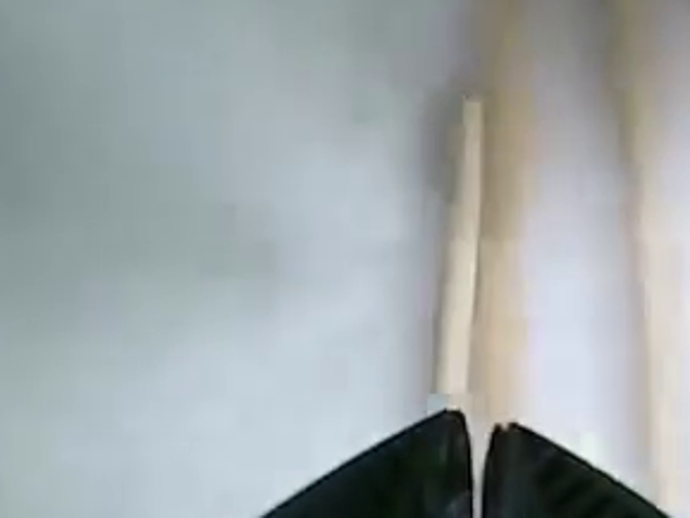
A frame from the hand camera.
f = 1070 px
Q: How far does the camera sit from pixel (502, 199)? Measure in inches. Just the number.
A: 5.9
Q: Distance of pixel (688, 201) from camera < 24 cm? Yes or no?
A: Yes.
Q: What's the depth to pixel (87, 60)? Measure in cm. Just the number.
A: 15.1
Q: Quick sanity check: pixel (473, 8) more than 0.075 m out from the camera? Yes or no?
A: Yes.
